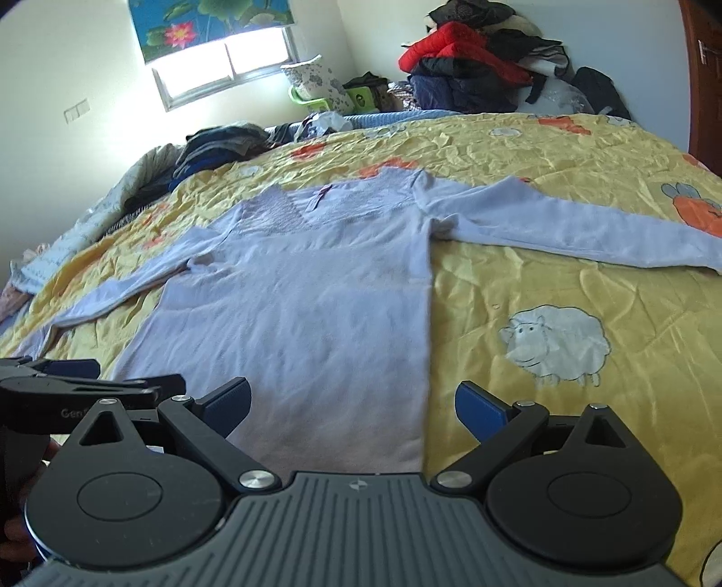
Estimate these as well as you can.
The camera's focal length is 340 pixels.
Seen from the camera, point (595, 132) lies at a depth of 0.475 m.
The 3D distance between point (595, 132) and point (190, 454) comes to 0.754 m.
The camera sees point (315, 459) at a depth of 0.161 m.
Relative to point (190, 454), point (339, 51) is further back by 2.248 m.
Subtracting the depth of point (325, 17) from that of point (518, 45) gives -0.938 m.
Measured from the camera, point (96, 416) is 0.064 m away.
